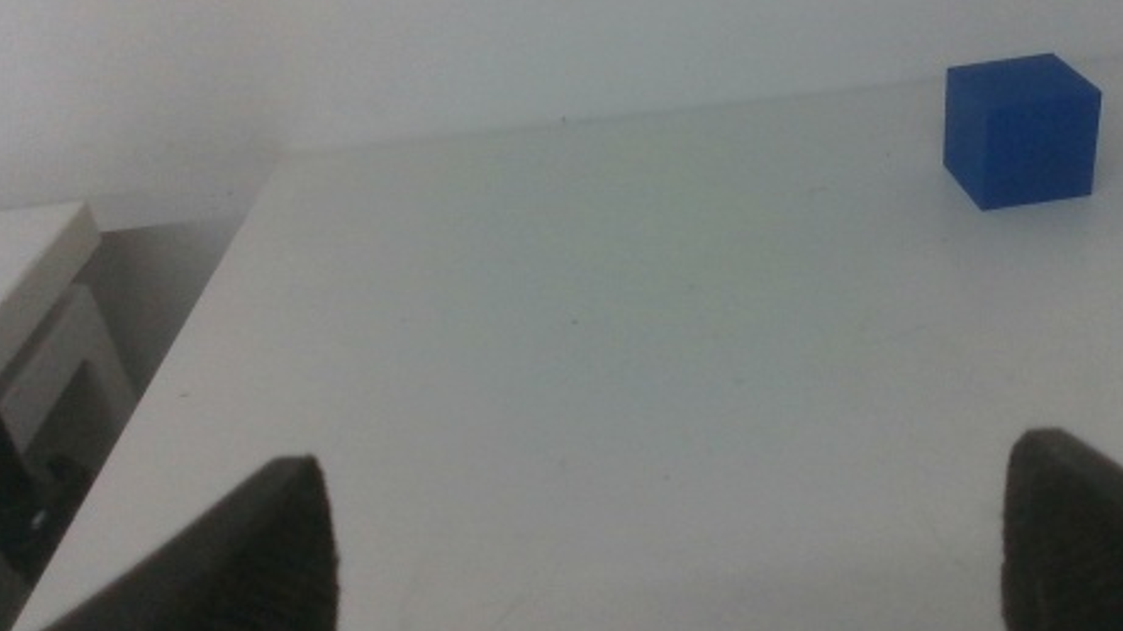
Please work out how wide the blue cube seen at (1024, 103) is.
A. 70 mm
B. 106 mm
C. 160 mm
A
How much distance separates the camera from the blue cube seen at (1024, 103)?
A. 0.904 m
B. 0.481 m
B
